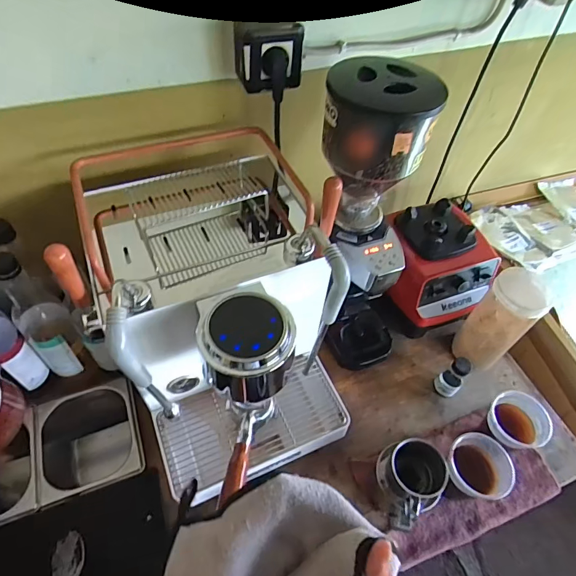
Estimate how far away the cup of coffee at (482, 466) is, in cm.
61.4
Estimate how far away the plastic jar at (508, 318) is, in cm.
71.9
